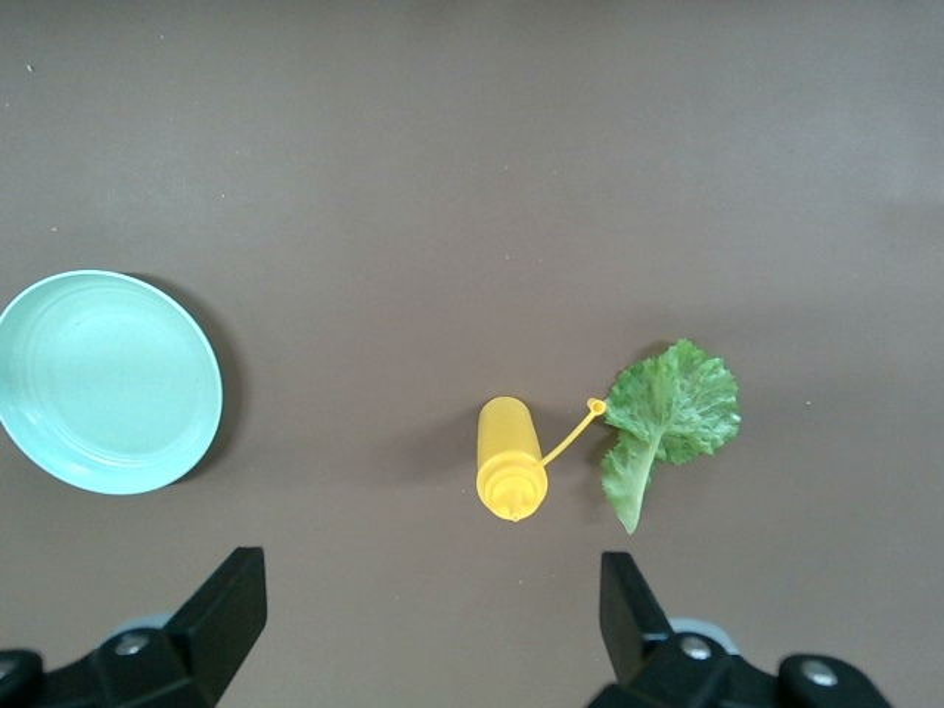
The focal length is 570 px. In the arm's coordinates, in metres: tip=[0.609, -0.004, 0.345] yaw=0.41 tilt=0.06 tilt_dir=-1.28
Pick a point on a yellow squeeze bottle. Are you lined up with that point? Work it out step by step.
Yellow squeeze bottle: at (512, 475)
Spot straight below the gripper: (462, 353)
Gap right in the picture ≈ 0.034 m
Gap up in the picture ≈ -0.054 m
Picture right, in the arm's axes = (cos(yaw), sin(yaw)) = (cos(0.41), sin(0.41)) = (0.917, 0.399)
Picture up, in the arm's axes = (-sin(yaw), cos(yaw)) = (-0.399, 0.917)
Move = gap right · picture right + gap up · picture up = 0.034 · (0.917, 0.399) + (-0.054) · (-0.399, 0.917) = (0.053, -0.036) m
Goal = tip + move = (0.609, -0.004) + (0.053, -0.036) = (0.662, -0.040) m
Distance to move = √(0.053² + (-0.036)²) = 0.064 m
Lined up (within 0.02 m)? 0.064 ≥ 0.02, so no
